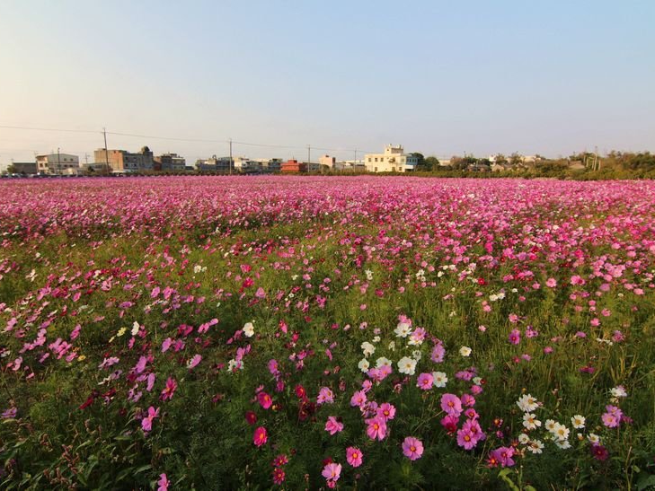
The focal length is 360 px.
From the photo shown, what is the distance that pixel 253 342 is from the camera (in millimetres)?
2603

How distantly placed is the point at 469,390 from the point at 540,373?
0.69 metres

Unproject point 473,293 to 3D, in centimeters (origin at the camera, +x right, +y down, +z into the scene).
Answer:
(150, 49, 378)

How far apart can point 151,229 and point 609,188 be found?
47.8ft

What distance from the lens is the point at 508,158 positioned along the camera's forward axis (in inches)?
2122

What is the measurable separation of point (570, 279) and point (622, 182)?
677 inches

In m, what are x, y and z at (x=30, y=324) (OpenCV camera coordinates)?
(-2.62, 0.70, 3.05)

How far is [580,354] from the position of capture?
2.69 meters

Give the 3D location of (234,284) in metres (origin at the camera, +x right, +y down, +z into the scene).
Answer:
(-1.12, 0.46, 4.27)

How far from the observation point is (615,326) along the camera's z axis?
2.99 m

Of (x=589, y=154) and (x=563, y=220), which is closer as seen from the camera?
(x=563, y=220)

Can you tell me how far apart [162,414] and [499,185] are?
17.2 meters

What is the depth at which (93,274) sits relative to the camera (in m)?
4.29

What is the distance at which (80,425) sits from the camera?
6.62 ft

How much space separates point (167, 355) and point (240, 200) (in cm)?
840

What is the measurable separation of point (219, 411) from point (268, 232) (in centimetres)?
552

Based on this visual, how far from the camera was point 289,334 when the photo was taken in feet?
9.22

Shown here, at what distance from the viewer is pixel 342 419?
5.74 ft

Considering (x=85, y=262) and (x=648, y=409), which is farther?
(x=85, y=262)

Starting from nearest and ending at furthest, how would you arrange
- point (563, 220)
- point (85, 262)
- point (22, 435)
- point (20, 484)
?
point (20, 484) < point (22, 435) < point (85, 262) < point (563, 220)

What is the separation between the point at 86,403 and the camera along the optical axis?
5.97 feet

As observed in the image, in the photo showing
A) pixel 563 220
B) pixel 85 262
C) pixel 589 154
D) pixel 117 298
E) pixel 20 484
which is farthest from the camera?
pixel 589 154
